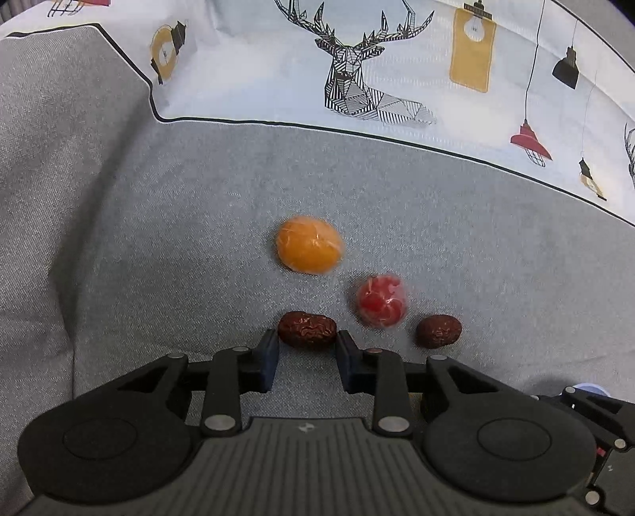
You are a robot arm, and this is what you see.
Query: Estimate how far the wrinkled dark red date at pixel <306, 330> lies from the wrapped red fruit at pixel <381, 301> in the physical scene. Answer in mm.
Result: 47 mm.
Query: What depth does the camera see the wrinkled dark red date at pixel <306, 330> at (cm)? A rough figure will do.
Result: 15 cm.
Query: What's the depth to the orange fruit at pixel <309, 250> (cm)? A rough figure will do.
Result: 17 cm.
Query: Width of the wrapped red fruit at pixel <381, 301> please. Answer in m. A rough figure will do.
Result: 0.03 m.
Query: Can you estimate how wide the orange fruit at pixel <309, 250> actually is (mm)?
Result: 44 mm.
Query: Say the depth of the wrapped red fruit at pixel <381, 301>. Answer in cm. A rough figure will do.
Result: 17 cm.
